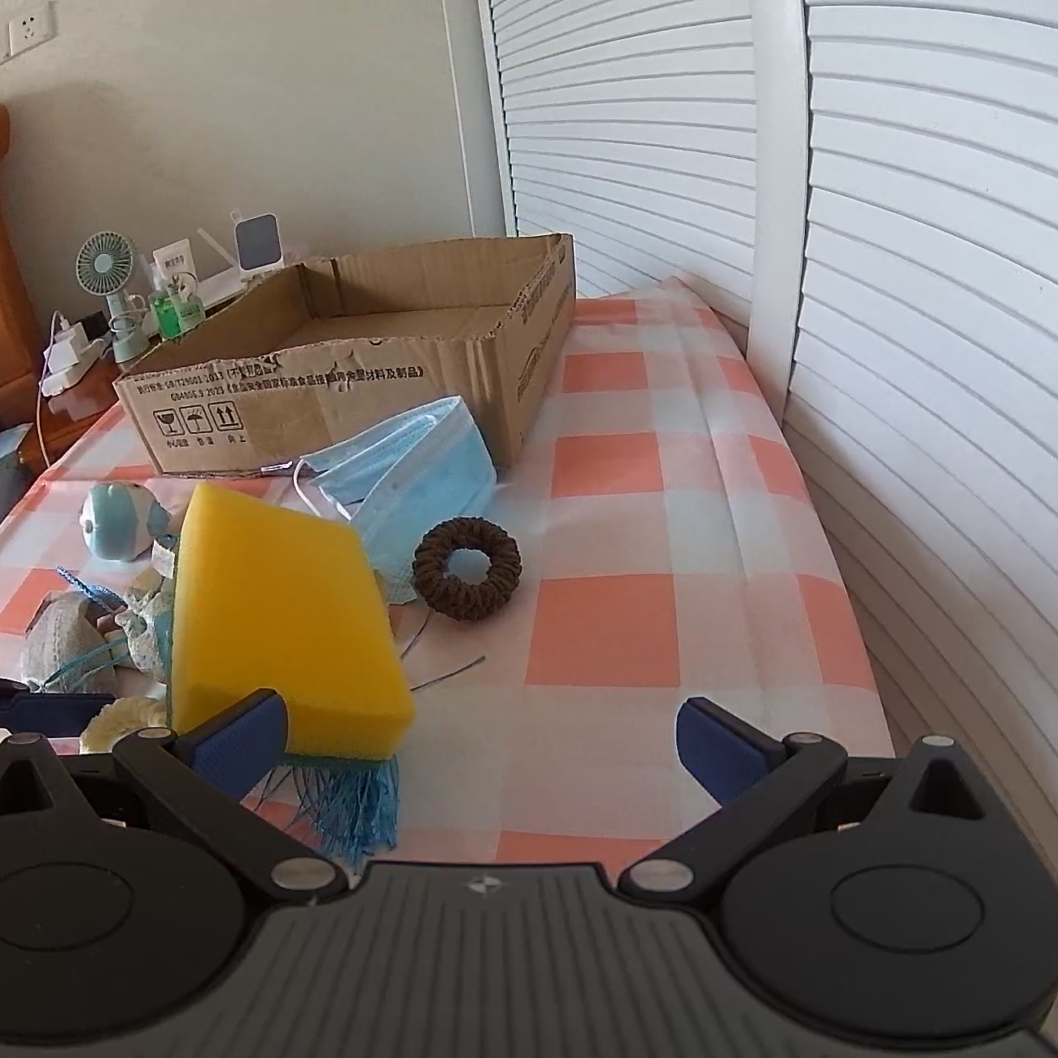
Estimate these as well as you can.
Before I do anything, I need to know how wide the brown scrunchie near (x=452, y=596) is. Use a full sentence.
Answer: The brown scrunchie near (x=452, y=596) measures 4.2 cm across.
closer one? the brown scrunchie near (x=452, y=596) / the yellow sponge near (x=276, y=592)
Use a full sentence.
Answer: Measured from the camera, the closer of the brown scrunchie near (x=452, y=596) and the yellow sponge near (x=276, y=592) is the yellow sponge.
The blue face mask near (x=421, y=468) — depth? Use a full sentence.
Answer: Seen from the camera, the blue face mask near (x=421, y=468) lies at a depth of 26.6 cm.
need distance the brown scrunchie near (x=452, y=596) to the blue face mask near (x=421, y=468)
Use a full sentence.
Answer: The estimated distance from the blue face mask near (x=421, y=468) to the brown scrunchie near (x=452, y=596) is 6.5 cm.
